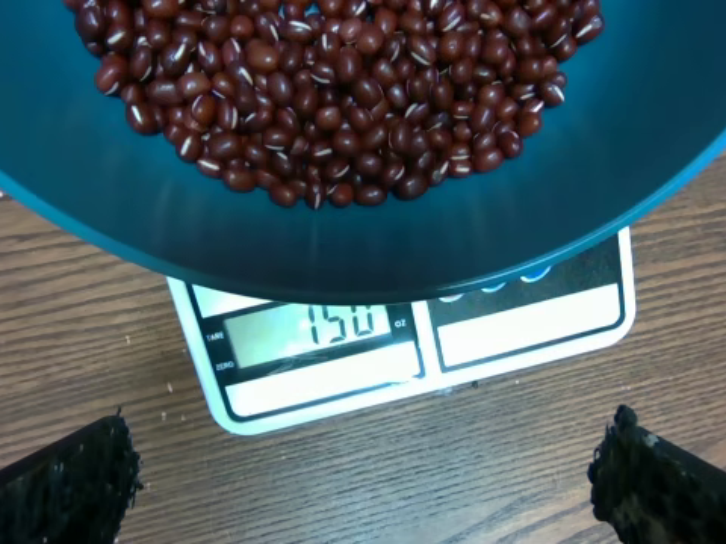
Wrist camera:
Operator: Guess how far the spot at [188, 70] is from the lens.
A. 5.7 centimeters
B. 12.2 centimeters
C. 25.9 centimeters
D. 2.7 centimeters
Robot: B. 12.2 centimeters
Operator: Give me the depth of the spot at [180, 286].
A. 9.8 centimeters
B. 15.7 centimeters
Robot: B. 15.7 centimeters
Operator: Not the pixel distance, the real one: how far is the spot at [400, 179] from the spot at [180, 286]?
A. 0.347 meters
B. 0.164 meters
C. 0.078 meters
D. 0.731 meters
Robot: C. 0.078 meters
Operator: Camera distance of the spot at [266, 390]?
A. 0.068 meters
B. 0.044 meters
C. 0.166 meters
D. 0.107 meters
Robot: C. 0.166 meters
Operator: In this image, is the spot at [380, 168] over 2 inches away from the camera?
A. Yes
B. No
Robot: A. Yes
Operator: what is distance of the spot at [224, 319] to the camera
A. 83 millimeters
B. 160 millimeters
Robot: B. 160 millimeters
